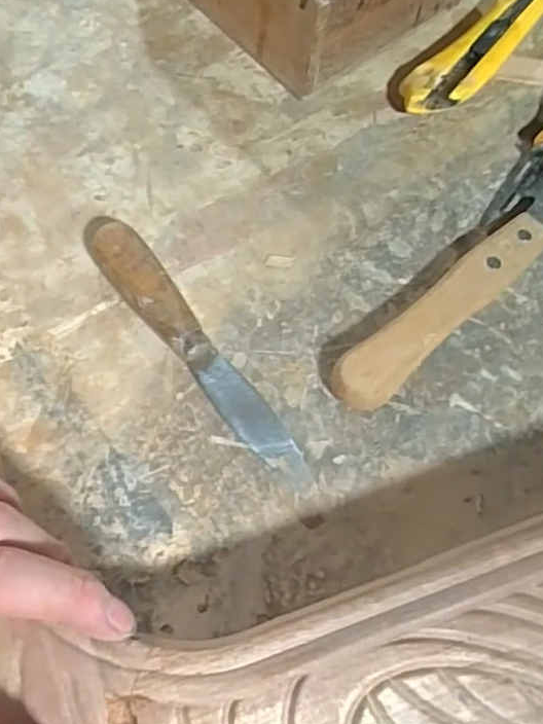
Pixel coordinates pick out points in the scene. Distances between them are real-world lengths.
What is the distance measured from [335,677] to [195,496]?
95mm

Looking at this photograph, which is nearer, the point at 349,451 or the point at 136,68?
the point at 349,451

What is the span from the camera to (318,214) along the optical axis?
351 mm

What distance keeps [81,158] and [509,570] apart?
0.982ft

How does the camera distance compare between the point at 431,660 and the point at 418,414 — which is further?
the point at 418,414

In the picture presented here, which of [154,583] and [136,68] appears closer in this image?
[154,583]

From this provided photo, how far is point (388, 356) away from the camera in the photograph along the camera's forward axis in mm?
303

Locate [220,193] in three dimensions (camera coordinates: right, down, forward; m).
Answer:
(-0.030, -0.097, 0.351)

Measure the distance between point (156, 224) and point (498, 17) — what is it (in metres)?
0.253

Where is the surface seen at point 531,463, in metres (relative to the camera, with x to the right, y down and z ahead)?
(0.121, 0.047, 0.310)

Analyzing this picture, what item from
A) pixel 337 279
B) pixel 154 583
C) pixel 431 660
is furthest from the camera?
pixel 337 279

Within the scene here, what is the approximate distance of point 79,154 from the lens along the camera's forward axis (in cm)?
35.2

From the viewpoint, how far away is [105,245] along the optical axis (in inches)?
12.14

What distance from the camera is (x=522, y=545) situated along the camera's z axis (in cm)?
25.1

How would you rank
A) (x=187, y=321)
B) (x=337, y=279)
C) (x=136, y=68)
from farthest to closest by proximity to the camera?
(x=136, y=68) > (x=337, y=279) > (x=187, y=321)

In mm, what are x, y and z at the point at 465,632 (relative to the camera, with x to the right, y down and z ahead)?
(69, 98, 240)

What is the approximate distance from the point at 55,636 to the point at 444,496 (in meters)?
0.179

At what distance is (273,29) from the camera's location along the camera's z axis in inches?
14.18

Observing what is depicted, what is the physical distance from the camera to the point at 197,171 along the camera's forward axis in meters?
0.356

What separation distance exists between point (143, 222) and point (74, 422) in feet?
0.388

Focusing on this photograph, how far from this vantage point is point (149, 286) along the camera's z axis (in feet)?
0.989

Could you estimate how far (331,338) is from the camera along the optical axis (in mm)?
323

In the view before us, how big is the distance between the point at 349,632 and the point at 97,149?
28.6cm
